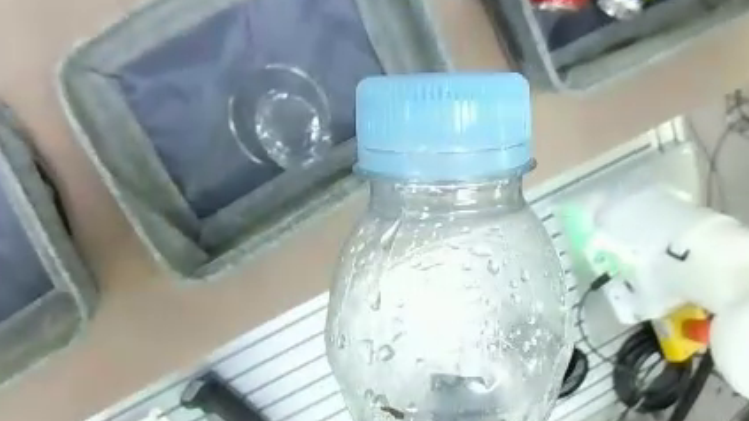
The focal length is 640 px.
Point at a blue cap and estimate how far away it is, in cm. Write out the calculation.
Position in the image: (434, 128)
Edges: (444, 73), (444, 181)
Size in pixels = 181 − 73 = 108 px
Real size ≈ 1.7 cm
Distance = focal length × real size / size in pixels = 640 × 1.7 / 108 = 10.1 cm
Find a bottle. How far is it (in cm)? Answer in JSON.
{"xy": [447, 322], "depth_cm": 9.7}
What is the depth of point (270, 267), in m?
0.604
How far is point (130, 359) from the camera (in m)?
0.593
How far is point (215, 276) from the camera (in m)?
0.509
